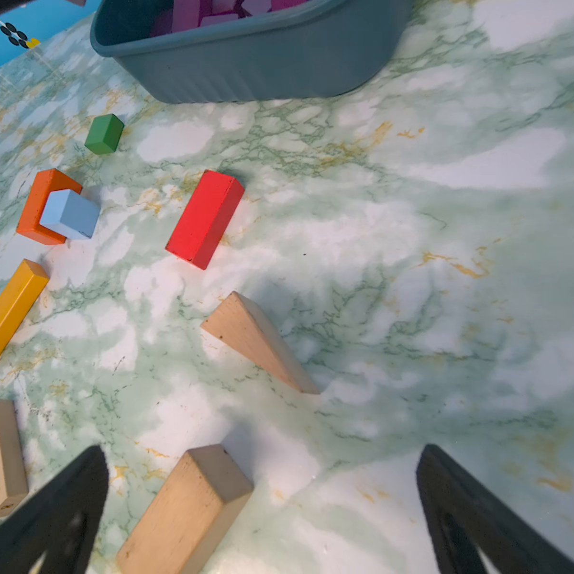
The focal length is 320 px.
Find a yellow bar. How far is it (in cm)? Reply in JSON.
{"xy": [29, 280], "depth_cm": 28.1}
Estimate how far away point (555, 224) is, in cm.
14.1
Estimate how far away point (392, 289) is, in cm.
16.1
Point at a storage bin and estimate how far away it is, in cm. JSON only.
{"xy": [310, 50], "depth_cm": 17.6}
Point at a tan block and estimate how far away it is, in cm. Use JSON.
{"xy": [182, 527], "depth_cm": 13.9}
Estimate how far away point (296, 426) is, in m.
0.16
